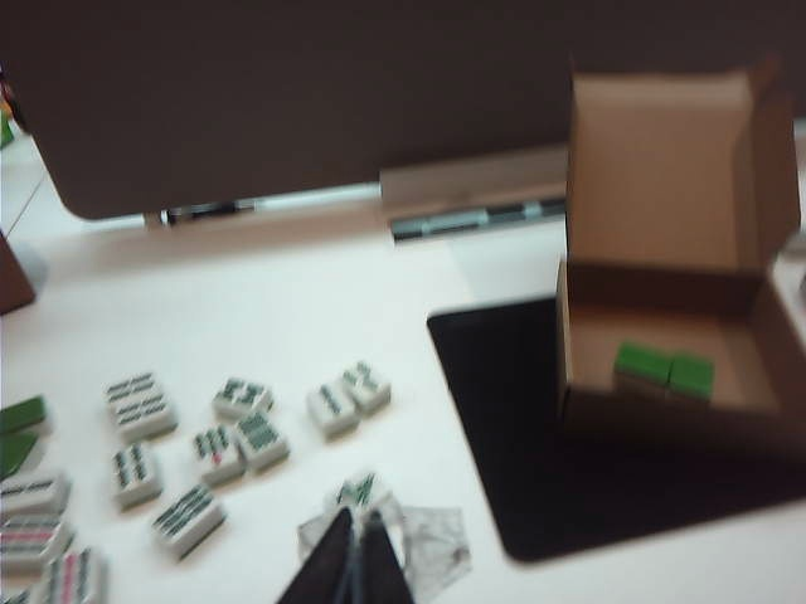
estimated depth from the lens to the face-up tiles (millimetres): 481
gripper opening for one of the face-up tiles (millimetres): 33
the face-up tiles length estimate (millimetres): 47
